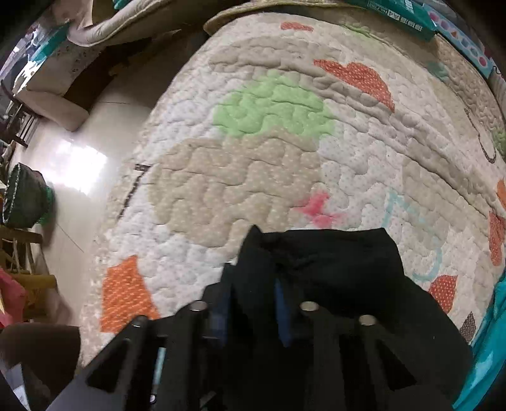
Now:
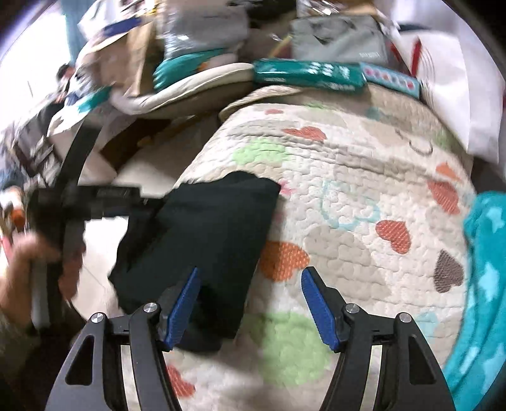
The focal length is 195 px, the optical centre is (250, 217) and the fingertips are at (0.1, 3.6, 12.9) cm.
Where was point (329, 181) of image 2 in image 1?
[395, 195]
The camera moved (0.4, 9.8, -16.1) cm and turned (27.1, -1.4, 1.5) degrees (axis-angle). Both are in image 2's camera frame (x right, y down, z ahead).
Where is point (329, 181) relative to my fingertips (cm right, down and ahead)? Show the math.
In image 1: (395, 195)
Lens distortion: noticeable, but triangulation still works here
Corrected for the turn = (395, 195) rotated by (-27.1, 1.4, -1.5) degrees = (412, 287)
Shift in y = 287 - 181 = 106 px
Pixels from centre = 287 - 217 = 70 px
Depth = (focal length × move down - pixels from centre × move ahead) / shift = (195 × 9.8 - 70 × (-16.1)) / 106 = (1911 - (-1127)) / 106 = 3038 / 106 = 28.7 cm
Right of the camera ≈ 12.6 cm
Down from the camera ≈ -5.8 cm
From the fingertips = (right, down, depth) - fingertips = (12.6, -5.8, 28.7) - (0.1, 3.6, 12.9) = (12.5, -9.4, 15.8) cm
Would the fingertips close on that exact spot? no
